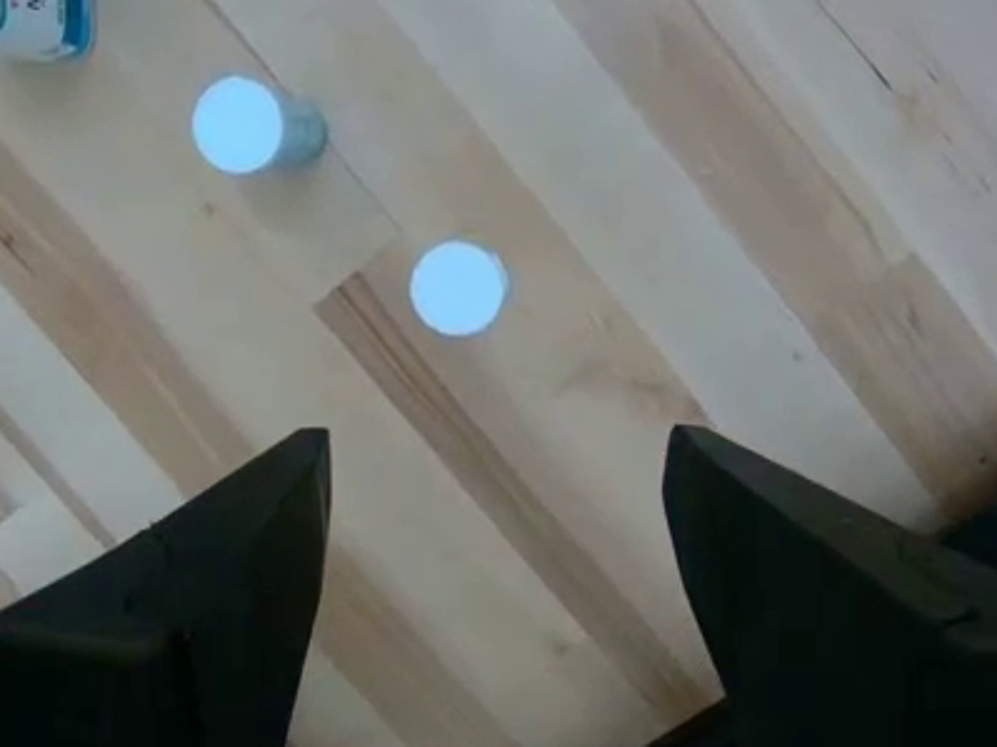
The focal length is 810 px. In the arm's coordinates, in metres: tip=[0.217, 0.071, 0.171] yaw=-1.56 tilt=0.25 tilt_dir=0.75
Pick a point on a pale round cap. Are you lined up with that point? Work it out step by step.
Pale round cap: at (458, 278)
Spot straight below the gripper: (549, 292)
Error right in the picture ≈ -0.024 m
Error up in the picture ≈ 0.011 m
Picture right, in the arm's axes = (cos(yaw), sin(yaw)) = (cos(-1.56), sin(-1.56)) = (0.011, -1.000)
Picture up, in the arm's axes = (-sin(yaw), cos(yaw)) = (1.000, 0.011)
Move = error right × picture right + error up × picture up = -0.024 × (0.011, -1.000) + 0.011 × (1.000, 0.011) = (0.011, 0.024) m
New position = tip + move = (0.217, 0.071) + (0.011, 0.024) = (0.228, 0.095) m
Length of the move = √(0.011² + 0.024²) = 0.026 m
Lined up (within 0.02 m)? 0.026 ≥ 0.02, so no
